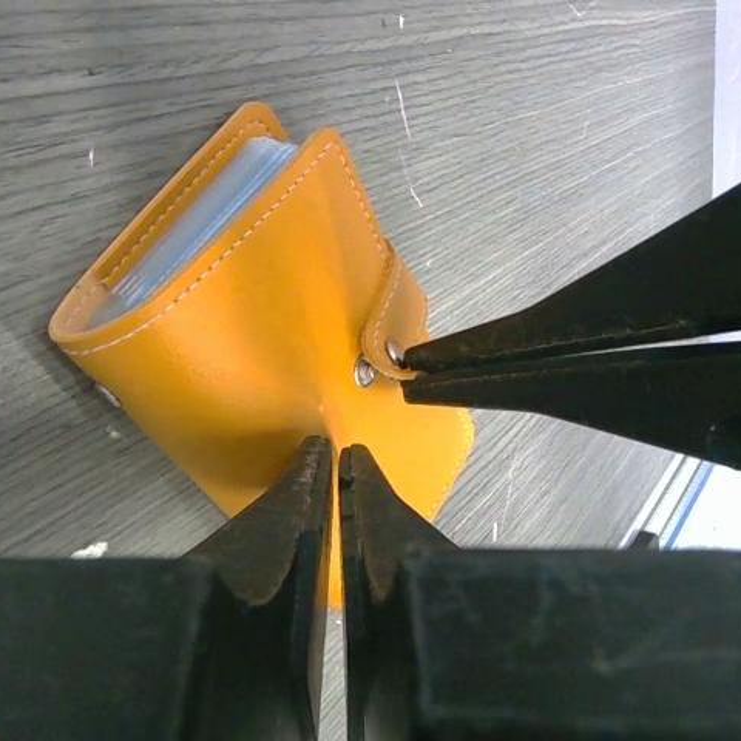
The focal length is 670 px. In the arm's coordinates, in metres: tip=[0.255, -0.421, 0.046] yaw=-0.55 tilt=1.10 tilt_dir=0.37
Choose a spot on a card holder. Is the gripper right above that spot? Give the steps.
Card holder: pixel (230, 358)
Going straight down, the gripper lands at: (331, 454)
Gap right in the picture ≈ -0.028 m
Gap up in the picture ≈ 0.023 m
Picture right, in the arm's axes = (cos(yaw), sin(yaw)) = (cos(-0.55), sin(-0.55)) = (0.853, -0.523)
Picture up, in the arm's axes = (-sin(yaw), cos(yaw)) = (0.523, 0.853)
Move = gap right × picture right + gap up × picture up = -0.028 × (0.853, -0.523) + 0.023 × (0.523, 0.853) = (-0.012, 0.034) m
New position = tip + move = (0.255, -0.421) + (-0.012, 0.034) = (0.243, -0.387) m
Length of the move = √((-0.012)² + 0.034²) = 0.036 m
Lined up (within 0.02 m)? 0.036 ≥ 0.02, so no
